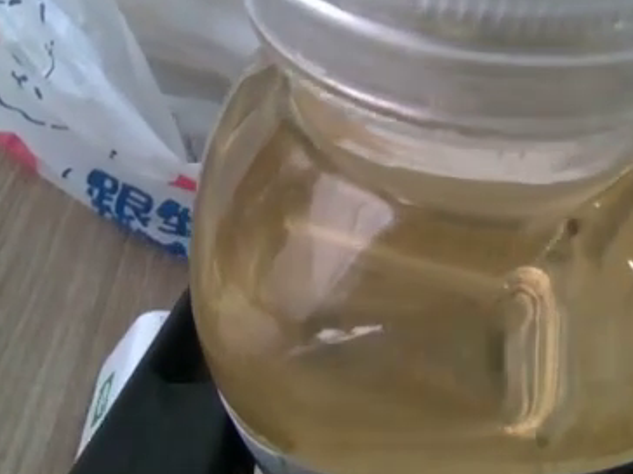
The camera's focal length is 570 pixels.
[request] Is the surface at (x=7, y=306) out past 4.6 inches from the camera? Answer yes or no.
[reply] yes
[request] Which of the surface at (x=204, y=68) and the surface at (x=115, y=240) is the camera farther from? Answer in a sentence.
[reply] In this photo, of the surface at (x=204, y=68) and the surface at (x=115, y=240), the more distant one is the surface at (x=204, y=68).
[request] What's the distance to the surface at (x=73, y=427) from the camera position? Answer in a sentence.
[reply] The range from the camera to the surface at (x=73, y=427) is 8.9 inches.
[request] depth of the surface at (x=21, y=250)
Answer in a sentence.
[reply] The depth of the surface at (x=21, y=250) is 10.3 inches.
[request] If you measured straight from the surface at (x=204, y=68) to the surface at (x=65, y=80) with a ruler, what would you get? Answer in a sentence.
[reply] The estimated distance from the surface at (x=65, y=80) to the surface at (x=204, y=68) is 6.0 inches.
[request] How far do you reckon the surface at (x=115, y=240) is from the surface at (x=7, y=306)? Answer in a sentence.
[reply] distance from the surface at (x=115, y=240) to the surface at (x=7, y=306) is roughly 2.3 inches
